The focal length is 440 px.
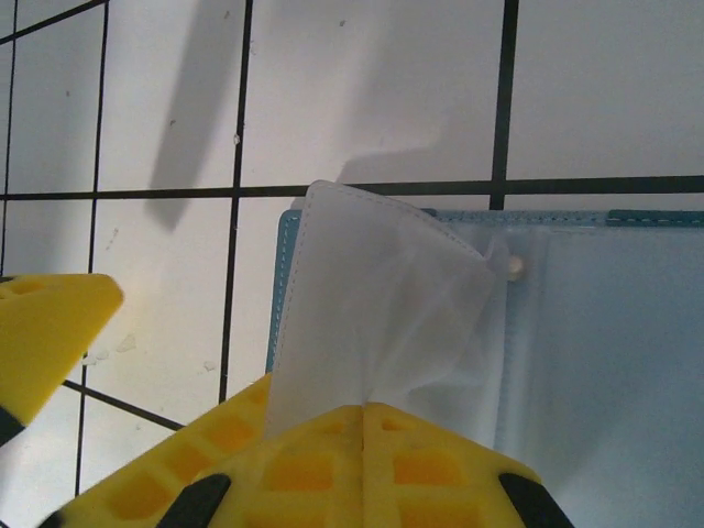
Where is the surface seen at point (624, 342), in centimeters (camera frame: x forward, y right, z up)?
(10.4, 6.6, -1.8)

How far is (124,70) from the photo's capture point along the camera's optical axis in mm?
209

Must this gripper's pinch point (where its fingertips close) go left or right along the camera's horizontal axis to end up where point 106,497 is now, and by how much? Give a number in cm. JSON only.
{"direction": "left", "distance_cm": 5.1}

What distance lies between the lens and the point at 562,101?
11.2cm

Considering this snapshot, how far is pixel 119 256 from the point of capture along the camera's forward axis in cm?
20.9

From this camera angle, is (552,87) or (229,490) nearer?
(229,490)

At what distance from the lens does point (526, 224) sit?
116 mm

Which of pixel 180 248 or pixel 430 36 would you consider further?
pixel 180 248

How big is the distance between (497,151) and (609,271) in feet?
0.140

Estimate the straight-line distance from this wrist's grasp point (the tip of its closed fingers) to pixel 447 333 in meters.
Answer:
0.037

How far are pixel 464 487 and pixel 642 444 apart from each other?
0.224 feet

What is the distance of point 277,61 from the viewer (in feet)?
0.527

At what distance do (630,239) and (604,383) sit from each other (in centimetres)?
3.6

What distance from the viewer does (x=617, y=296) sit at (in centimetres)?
10.5

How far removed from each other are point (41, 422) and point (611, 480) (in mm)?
279

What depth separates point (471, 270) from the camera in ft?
0.385

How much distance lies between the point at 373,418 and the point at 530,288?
0.059 m

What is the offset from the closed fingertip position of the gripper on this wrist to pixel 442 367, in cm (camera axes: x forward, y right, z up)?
(2.5, 2.3, 0.7)

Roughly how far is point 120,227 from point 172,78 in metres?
0.074

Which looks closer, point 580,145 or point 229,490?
point 229,490

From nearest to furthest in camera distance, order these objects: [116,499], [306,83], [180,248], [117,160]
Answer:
[116,499], [306,83], [180,248], [117,160]

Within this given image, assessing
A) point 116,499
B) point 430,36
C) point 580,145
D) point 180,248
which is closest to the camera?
point 116,499

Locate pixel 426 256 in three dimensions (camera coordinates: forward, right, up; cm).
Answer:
(11.6, 2.0, 0.3)

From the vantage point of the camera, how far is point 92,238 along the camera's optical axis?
0.724 feet

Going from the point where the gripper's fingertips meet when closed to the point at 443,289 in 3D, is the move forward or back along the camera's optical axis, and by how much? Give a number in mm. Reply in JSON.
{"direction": "forward", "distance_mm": 23}

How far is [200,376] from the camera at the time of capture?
0.179 meters

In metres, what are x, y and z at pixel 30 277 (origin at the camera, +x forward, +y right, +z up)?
(0.169, -0.126, -0.004)
